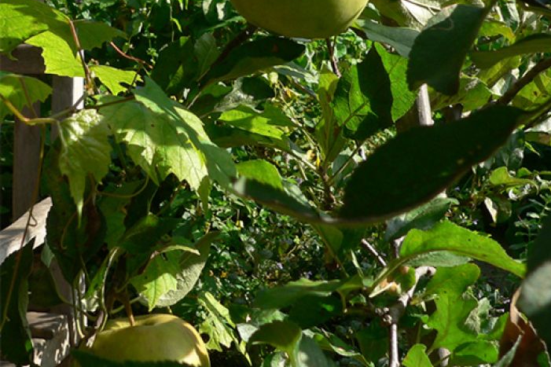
What is the distance between the camera and the leaf at <424, 163>? Answer in centimeters.
44.5 centimeters

In three-dimensional space, how far apart are the leaf at <424, 163> and the surface at <82, 236>? Answer in centimeters.
44.4 centimeters

Of the two, the surface at <27, 29> and the surface at <411, 166>, which is closest to the camera?
the surface at <411, 166>

What depth would a depth sensor at the camera report for the surface at <457, 131>? Answer in centimeters.
45.4 centimeters

Kindly provide the distance between the surface at <411, 166> and the surface at <457, 131>. Answer in centimeters.
2.4 centimeters

the camera and the surface at <82, 236> less than 200 centimeters apart? Answer yes or no.
yes

